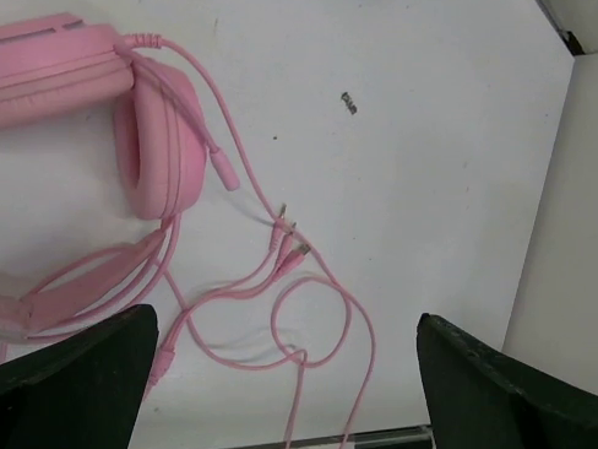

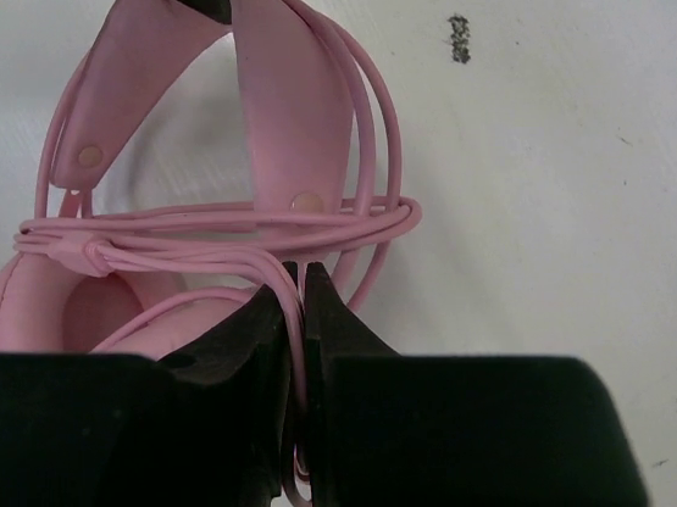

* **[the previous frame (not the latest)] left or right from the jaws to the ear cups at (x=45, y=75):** left
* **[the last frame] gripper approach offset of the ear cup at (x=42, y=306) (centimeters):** 0.8
